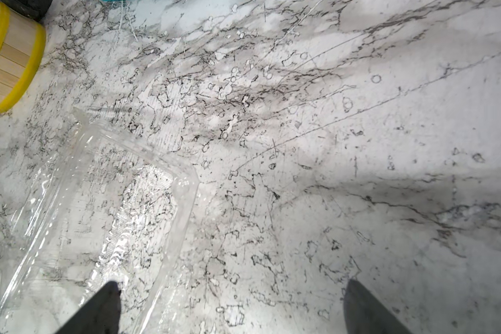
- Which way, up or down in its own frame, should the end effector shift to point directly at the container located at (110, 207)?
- In the tool frame, pointing straight at the container located at (110, 207) requires the gripper to move down.
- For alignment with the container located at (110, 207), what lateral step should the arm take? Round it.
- Centering the tool tip on the container located at (110, 207) calls for a sideways translation of 12 cm to the left.
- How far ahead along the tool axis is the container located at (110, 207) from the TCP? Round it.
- The forward distance from the fingertips along the approach axis to the container located at (110, 207) is 14 cm.
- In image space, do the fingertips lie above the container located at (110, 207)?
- No.
